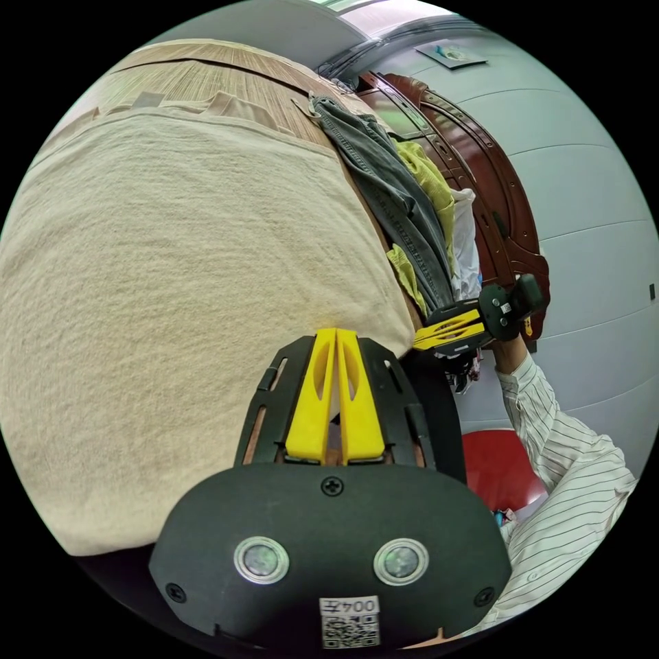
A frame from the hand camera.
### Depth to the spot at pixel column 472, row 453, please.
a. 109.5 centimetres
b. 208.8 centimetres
a. 109.5 centimetres

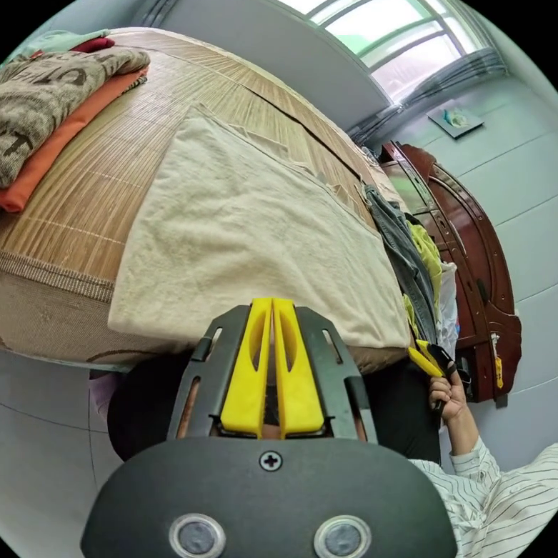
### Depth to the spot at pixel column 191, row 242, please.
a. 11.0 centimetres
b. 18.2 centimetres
b. 18.2 centimetres

